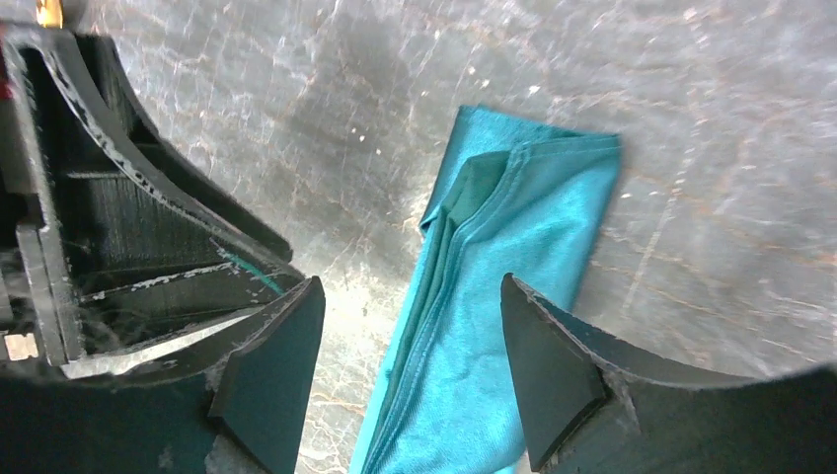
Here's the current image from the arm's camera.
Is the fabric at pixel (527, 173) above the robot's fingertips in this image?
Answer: yes
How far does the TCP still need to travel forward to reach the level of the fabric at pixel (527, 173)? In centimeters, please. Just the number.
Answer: 8.0
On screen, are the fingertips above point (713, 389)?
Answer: yes
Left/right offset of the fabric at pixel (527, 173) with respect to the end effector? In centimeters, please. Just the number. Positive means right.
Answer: +5.7
